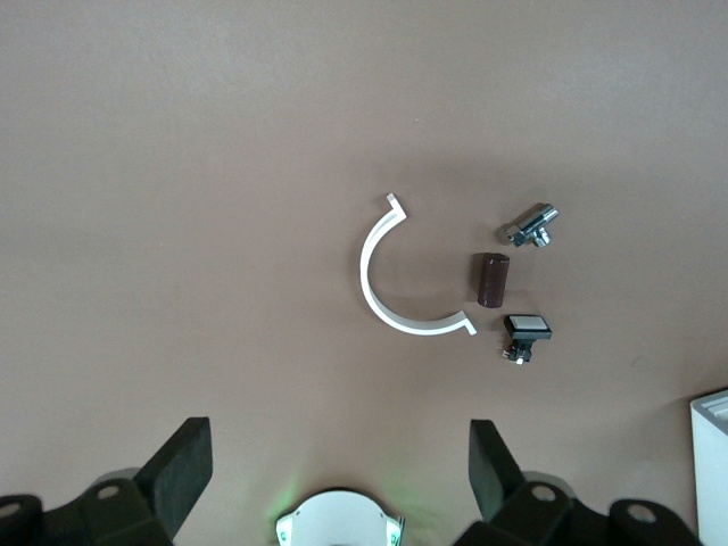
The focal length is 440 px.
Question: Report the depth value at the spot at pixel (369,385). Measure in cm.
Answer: 58.9 cm

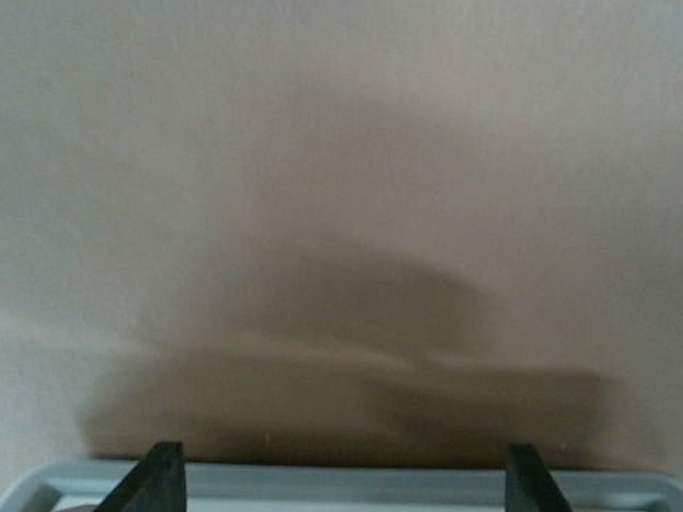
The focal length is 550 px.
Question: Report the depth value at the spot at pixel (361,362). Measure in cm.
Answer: 21.1 cm

